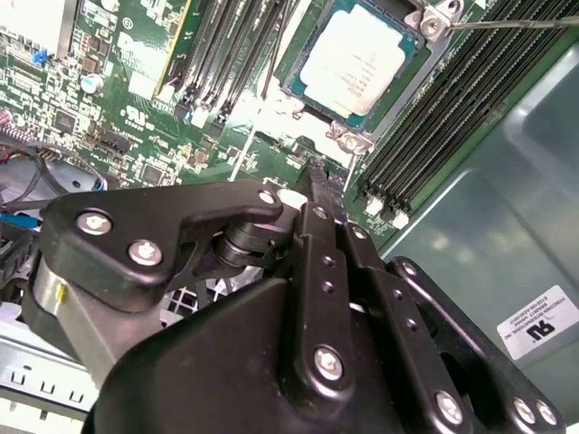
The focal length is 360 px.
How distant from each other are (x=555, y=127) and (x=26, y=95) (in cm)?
28.7

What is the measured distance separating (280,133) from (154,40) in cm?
8.3

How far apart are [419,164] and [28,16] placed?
8.81 inches

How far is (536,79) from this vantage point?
0.188 meters

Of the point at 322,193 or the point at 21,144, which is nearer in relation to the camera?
the point at 322,193

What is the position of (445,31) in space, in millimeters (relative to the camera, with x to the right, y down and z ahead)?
(78, -91, 176)

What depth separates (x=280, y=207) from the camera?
119mm

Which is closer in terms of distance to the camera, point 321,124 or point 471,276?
point 471,276

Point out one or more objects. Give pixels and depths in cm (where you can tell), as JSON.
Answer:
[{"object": "cpu", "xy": [352, 59], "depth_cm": 18.0}, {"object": "thin wire lever", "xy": [516, 22]}]

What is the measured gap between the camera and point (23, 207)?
227mm

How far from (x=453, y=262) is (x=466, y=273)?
0.039 ft

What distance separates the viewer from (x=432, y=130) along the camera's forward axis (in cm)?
20.6

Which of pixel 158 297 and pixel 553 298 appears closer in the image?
pixel 158 297

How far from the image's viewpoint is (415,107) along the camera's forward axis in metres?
0.199

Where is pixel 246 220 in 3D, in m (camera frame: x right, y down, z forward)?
(-0.012, 0.001, 0.105)

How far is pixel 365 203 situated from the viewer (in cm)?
21.9

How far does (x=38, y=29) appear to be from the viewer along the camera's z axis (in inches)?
7.11

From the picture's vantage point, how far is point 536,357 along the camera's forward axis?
0.428ft
